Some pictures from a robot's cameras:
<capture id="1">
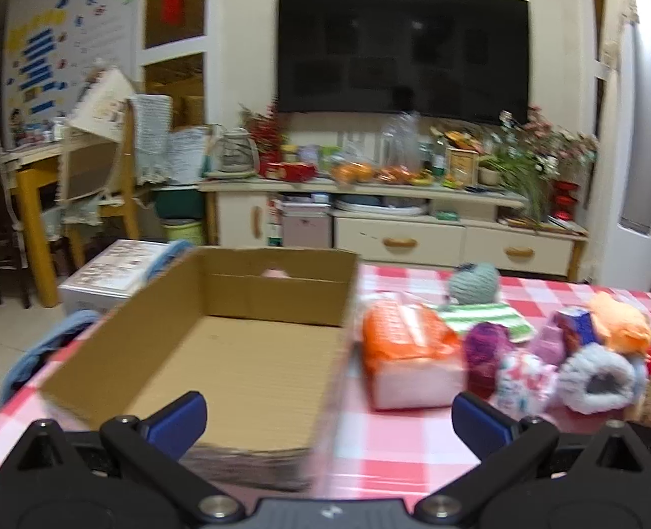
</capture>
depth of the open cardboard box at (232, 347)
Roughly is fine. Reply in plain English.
It's about 0.4 m away.
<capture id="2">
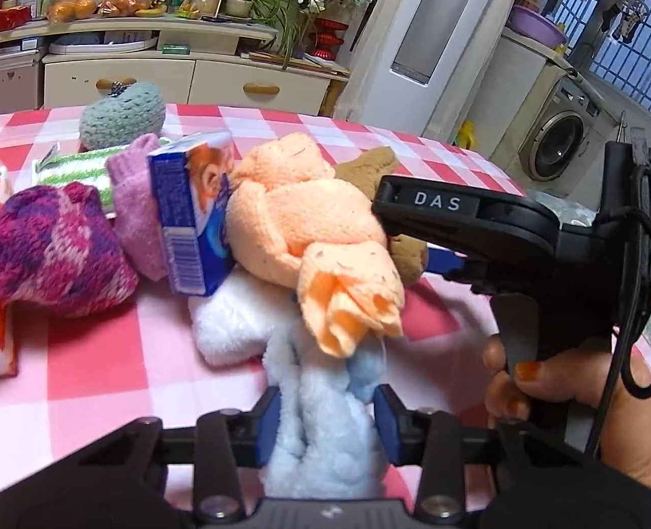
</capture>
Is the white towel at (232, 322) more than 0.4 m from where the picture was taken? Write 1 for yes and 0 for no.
0
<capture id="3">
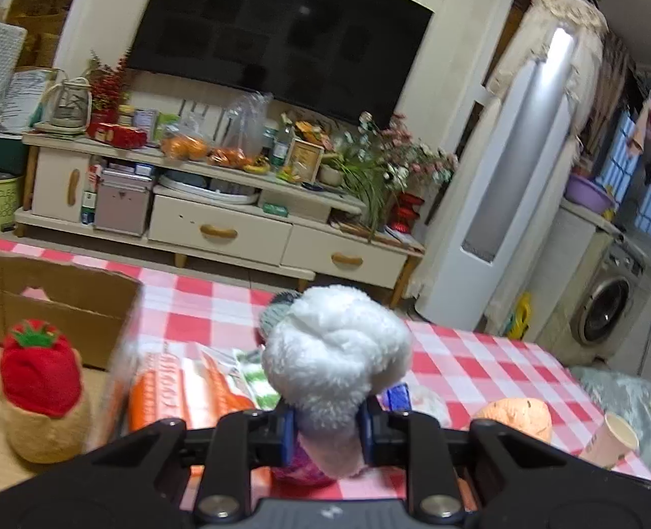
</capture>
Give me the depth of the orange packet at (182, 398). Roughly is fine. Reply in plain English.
Depth: 0.2 m.
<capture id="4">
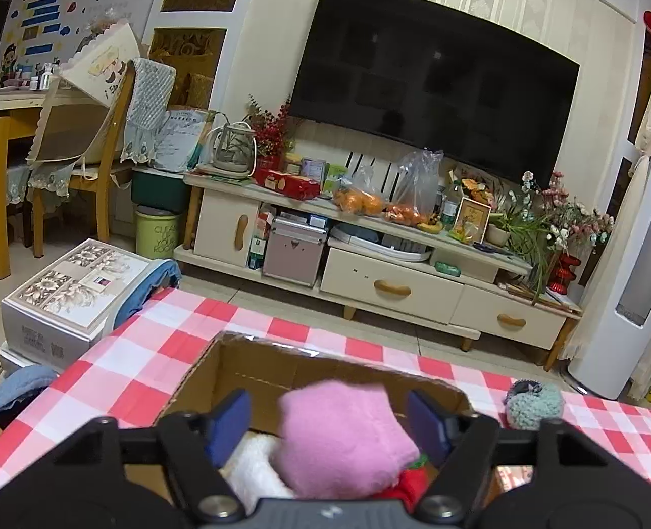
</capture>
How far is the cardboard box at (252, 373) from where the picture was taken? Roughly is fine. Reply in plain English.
Looks like 0.3 m.
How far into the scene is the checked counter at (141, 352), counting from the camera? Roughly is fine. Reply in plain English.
I'd say 0.4 m.
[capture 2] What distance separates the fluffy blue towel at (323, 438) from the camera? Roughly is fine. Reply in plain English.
Close to 0.1 m.
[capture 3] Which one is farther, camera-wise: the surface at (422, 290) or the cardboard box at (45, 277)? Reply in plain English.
The surface at (422, 290) is more distant.
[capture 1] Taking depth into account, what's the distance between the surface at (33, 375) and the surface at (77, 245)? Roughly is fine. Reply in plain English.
Close to 1.5 m.
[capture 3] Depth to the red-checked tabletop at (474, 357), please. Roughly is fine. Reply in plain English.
0.6 m.
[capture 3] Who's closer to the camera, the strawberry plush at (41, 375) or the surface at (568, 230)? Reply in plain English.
The strawberry plush at (41, 375) sits closer.
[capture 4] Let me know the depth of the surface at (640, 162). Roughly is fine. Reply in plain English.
Maybe 1.1 m.
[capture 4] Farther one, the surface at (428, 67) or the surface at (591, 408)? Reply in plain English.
The farther one is the surface at (428, 67).
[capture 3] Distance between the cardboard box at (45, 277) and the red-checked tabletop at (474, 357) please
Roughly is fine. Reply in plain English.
It's about 0.6 m.
